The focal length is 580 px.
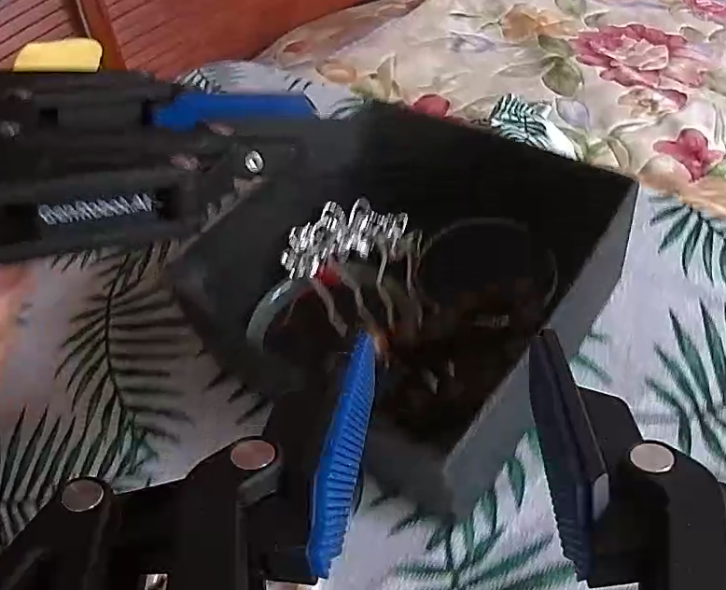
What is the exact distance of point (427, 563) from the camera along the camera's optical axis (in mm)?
172

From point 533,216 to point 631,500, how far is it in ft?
0.556

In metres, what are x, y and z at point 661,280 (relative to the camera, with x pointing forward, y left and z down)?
(0.223, -0.127, -0.003)

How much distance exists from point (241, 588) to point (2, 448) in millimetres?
236

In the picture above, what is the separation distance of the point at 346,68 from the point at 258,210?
0.726 meters

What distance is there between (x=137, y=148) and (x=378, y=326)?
4.98 inches

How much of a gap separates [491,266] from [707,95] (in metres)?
0.792

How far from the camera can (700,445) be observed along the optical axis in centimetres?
17.3

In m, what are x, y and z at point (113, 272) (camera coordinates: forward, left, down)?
(0.295, 0.137, -0.008)

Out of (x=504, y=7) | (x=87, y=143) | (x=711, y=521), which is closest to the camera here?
(x=711, y=521)

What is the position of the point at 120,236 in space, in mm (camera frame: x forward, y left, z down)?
(121, 55, -11)

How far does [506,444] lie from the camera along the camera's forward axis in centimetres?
17.3

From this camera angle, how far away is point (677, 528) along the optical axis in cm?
6.3

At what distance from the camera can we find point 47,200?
108 millimetres

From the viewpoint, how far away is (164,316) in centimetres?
26.7

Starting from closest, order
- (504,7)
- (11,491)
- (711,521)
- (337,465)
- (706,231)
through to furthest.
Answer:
(711,521) < (337,465) < (11,491) < (706,231) < (504,7)

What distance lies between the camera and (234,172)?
15.4cm

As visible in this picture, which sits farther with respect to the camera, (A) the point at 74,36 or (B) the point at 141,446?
(A) the point at 74,36

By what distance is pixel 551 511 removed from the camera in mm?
174

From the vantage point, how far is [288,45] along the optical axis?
37.66 inches

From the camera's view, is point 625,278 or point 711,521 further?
point 625,278

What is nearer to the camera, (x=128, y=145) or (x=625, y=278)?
(x=128, y=145)

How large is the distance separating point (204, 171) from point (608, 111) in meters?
0.784
